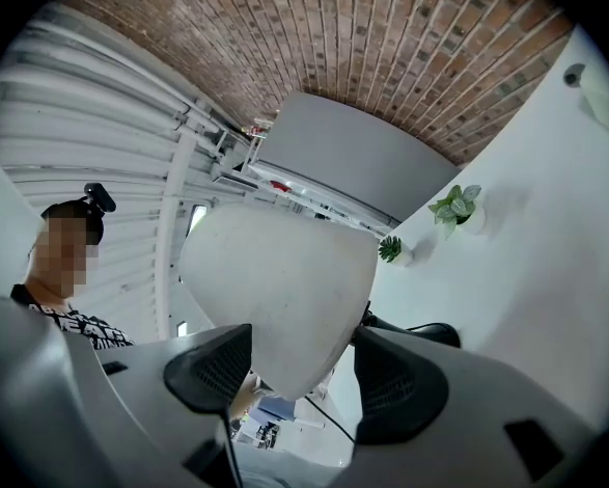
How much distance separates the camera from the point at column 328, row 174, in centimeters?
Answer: 80.3 centimeters
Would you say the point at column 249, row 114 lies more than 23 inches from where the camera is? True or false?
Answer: true
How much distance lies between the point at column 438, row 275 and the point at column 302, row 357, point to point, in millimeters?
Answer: 317 millimeters
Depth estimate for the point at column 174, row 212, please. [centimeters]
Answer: 170.4 centimeters
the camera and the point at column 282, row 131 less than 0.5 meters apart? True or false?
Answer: false
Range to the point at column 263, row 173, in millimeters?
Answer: 935 millimeters
